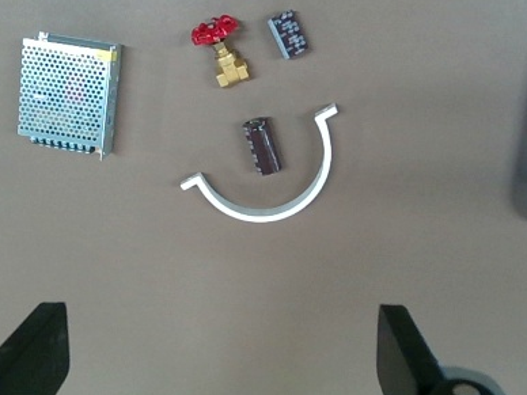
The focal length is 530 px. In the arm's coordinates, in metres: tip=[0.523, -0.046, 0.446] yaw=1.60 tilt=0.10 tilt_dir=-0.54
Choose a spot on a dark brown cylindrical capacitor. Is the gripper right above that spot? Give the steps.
Dark brown cylindrical capacitor: pixel (258, 132)
Where the gripper would land: (267, 123)
Error right in the image ≈ -0.009 m
Error up in the image ≈ -0.008 m
Image right, in the arm's axes = (cos(yaw), sin(yaw)) = (cos(1.60), sin(1.60)) = (-0.029, 1.000)
Image up, in the arm's axes = (-sin(yaw), cos(yaw)) = (-1.000, -0.029)
Move = error right · image right + error up · image up = -0.009 · (-0.029, 1.000) + (-0.008) · (-1.000, -0.029) = (0.008, -0.009) m
New position = tip + move = (0.523, -0.046) + (0.008, -0.009) = (0.531, -0.055) m
Length of the move = √(0.008² + (-0.009)²) = 0.012 m
Lined up (within 0.02 m)? 0.012 < 0.02, so yes
